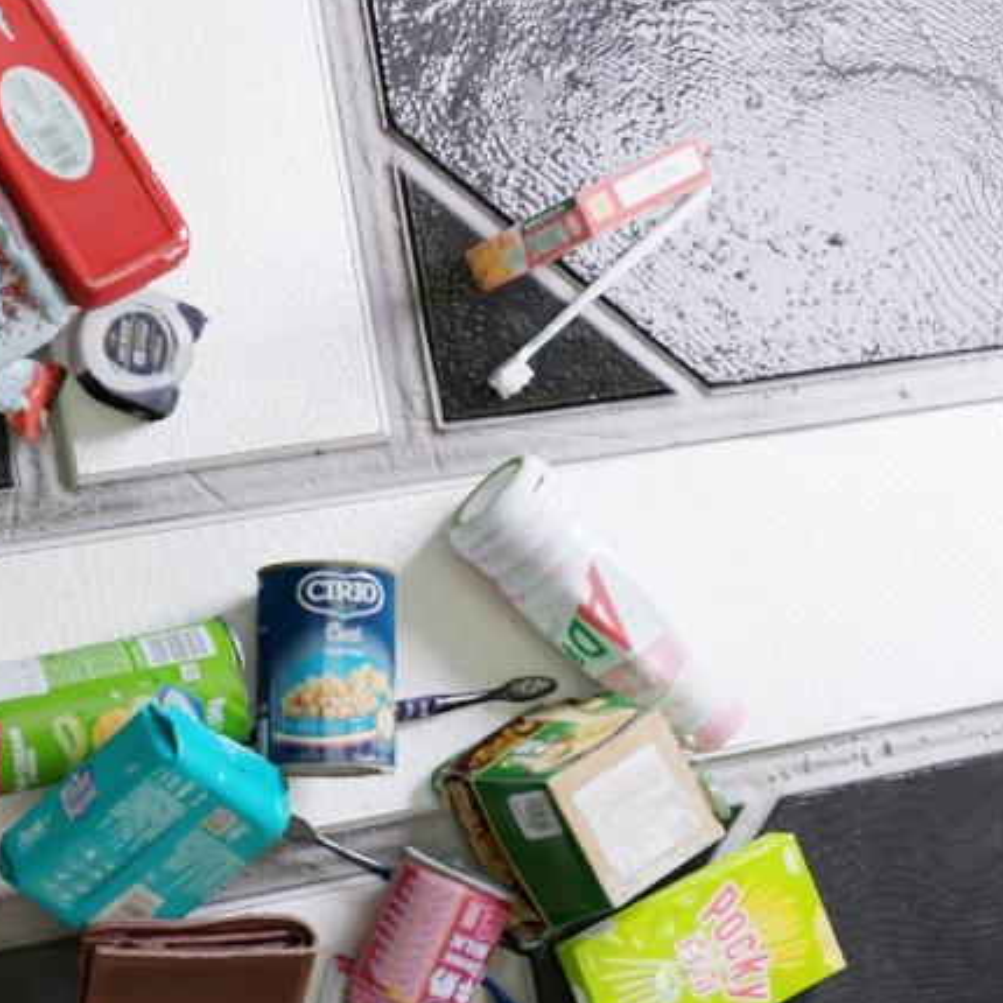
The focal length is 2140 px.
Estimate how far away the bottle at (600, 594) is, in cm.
119.1
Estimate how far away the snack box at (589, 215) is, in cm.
114.4
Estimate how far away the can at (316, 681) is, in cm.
113.5
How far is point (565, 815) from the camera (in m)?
1.10
